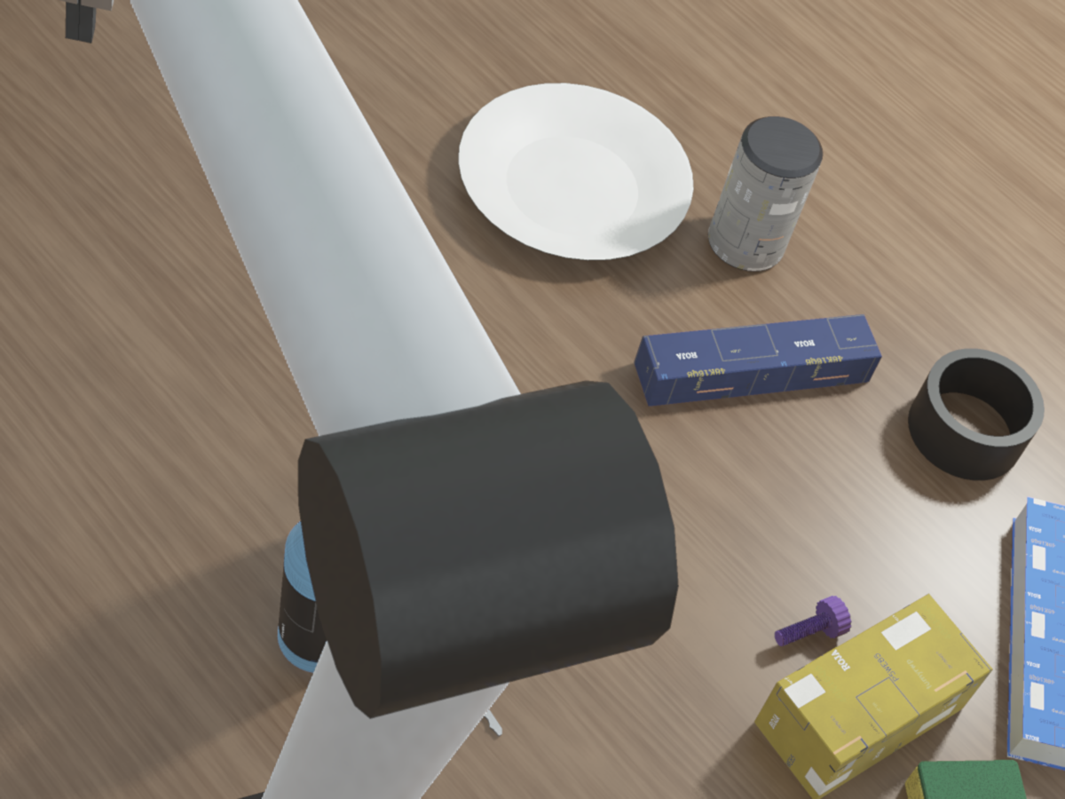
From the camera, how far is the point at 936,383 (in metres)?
1.402

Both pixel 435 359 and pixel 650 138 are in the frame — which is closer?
pixel 435 359

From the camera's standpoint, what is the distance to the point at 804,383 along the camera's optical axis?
4.695 ft

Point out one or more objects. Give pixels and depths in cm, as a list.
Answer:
- plate [576, 171]: 153.5 cm
- can [764, 193]: 142.5 cm

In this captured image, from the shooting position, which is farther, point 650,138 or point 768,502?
point 650,138

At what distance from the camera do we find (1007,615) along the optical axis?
4.407 ft

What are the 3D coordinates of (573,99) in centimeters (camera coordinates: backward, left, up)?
(-156.4, -3.6, 25.8)

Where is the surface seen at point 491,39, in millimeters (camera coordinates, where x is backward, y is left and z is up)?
(-1619, 37, 322)

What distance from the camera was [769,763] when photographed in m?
1.242

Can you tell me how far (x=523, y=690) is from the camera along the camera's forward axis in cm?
124.5

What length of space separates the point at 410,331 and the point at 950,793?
791 millimetres

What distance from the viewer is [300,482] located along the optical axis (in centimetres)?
53.1

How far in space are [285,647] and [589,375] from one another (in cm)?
34.0

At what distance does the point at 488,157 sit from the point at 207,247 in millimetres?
251

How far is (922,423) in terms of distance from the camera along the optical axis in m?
1.408

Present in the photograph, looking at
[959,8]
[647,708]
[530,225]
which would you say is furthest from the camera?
[959,8]

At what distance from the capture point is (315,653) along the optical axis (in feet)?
3.958

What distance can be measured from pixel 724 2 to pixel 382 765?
1.194 meters
